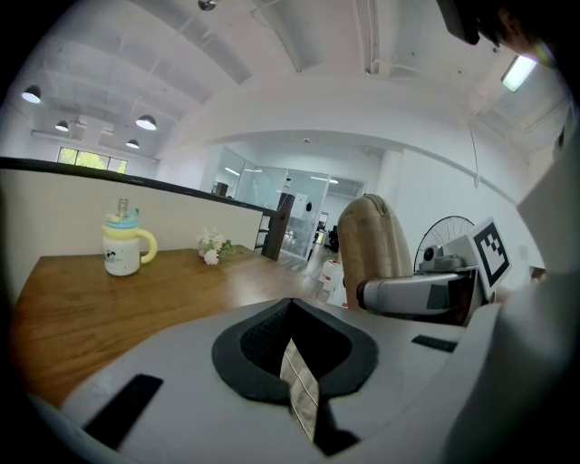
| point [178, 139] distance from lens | 2.9 m |
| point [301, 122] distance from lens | 1.6 m |
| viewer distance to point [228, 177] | 3.4 m |
